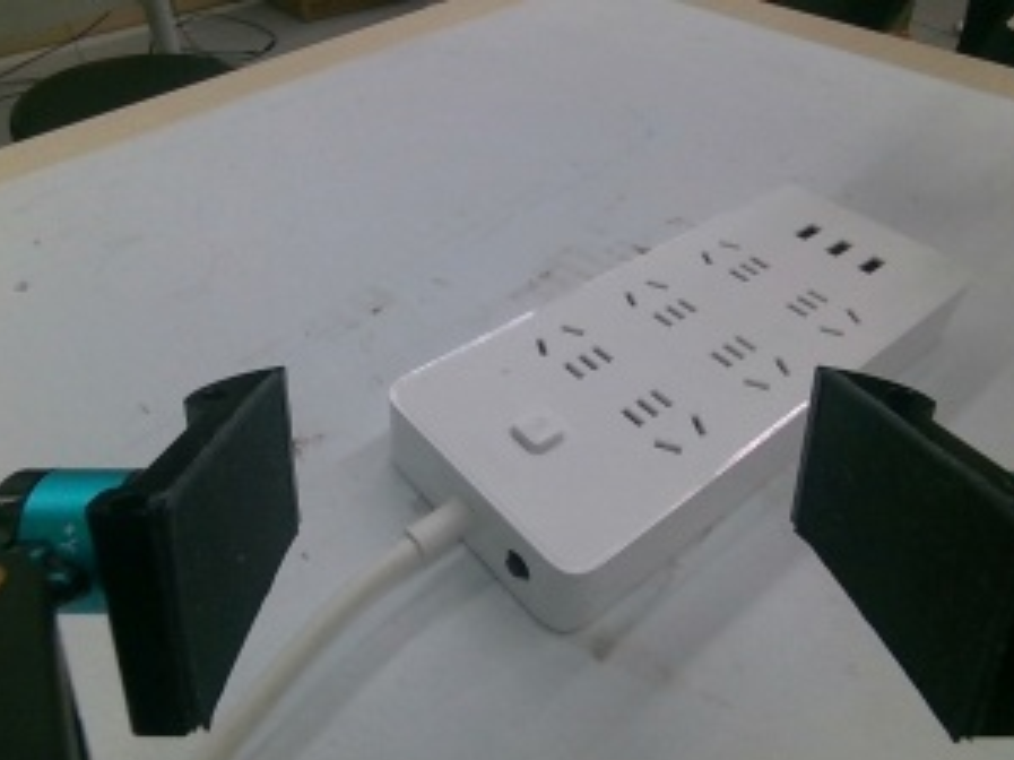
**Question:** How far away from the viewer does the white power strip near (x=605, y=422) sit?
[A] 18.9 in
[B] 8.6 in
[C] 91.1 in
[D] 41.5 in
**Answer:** B

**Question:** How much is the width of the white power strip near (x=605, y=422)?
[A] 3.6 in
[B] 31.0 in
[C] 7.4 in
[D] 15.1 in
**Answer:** A

